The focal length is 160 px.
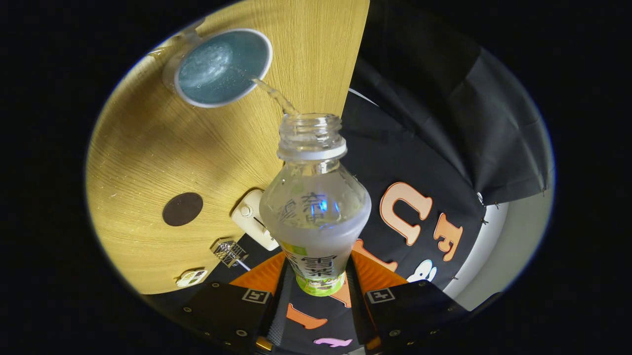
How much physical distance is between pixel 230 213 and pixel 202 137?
0.324 metres

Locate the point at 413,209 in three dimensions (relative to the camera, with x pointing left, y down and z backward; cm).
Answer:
(-48.8, 15.7, -74.8)

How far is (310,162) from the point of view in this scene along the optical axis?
71 millimetres

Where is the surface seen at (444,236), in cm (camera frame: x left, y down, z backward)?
(-75.3, 36.6, -71.8)

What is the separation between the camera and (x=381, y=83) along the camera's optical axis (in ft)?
2.202

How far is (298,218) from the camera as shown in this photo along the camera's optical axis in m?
0.071

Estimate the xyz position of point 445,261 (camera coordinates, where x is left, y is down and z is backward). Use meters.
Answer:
(-0.784, 0.559, -0.665)

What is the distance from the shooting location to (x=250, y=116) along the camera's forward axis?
24.9cm

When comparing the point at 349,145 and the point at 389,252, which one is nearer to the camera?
the point at 389,252

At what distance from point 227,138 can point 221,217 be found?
289 mm

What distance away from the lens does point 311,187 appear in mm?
74

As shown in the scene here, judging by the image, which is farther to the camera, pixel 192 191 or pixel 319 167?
pixel 192 191

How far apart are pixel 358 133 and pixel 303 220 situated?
886 millimetres

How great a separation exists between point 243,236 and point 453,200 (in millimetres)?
1232

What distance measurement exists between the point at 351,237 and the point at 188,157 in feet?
0.839

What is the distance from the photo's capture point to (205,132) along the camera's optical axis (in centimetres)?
18.7

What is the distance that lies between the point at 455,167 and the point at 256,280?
1.234 m

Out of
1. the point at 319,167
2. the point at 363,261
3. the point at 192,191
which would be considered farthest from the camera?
the point at 192,191

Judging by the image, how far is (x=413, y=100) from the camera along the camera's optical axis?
668 millimetres

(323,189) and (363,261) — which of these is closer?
(323,189)

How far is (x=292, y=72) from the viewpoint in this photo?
22.1 centimetres

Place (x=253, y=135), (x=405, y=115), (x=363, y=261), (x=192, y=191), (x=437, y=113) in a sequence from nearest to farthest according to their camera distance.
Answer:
(x=363, y=261)
(x=192, y=191)
(x=253, y=135)
(x=437, y=113)
(x=405, y=115)

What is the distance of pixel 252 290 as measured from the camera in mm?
68
